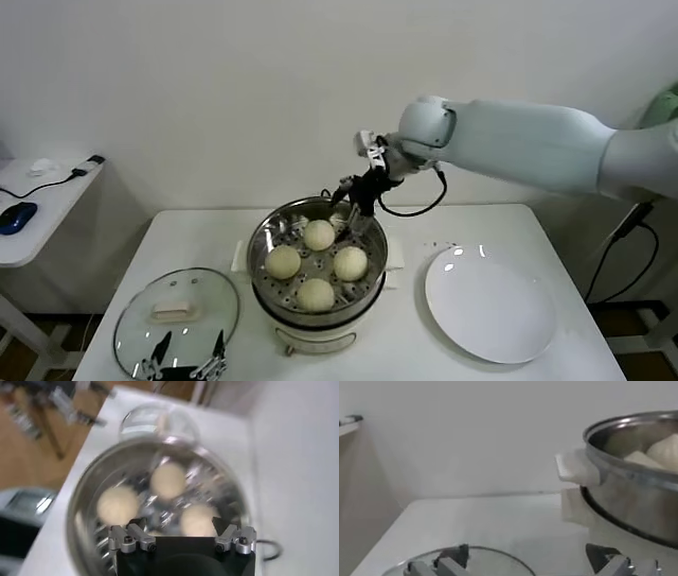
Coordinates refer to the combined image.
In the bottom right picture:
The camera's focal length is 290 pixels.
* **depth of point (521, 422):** 26 in
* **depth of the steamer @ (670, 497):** 10 in
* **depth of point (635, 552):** 12 in
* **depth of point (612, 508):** 12 in
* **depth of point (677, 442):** 16 in
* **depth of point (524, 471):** 28 in
